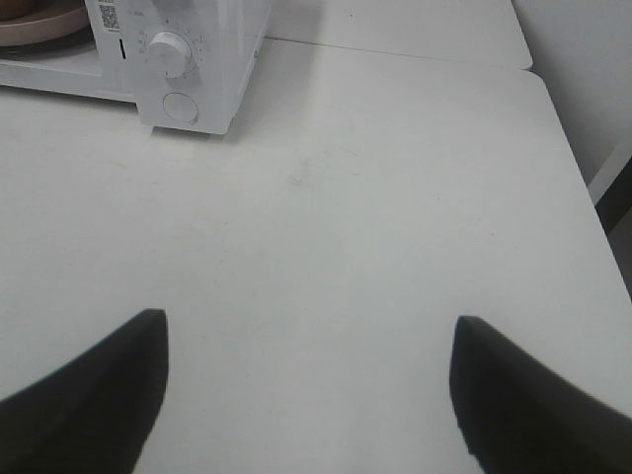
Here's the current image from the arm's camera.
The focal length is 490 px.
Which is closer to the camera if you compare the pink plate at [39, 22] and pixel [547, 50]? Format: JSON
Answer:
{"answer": "pink plate at [39, 22]"}
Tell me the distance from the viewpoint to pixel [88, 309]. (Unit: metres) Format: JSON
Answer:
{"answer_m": 0.386}
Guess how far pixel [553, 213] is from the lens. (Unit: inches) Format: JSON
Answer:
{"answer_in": 19.3}
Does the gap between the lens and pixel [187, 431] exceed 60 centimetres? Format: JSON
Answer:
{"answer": false}
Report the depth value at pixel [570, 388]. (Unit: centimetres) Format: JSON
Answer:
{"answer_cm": 9.1}
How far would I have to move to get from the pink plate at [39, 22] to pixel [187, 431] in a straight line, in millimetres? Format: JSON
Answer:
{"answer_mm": 433}
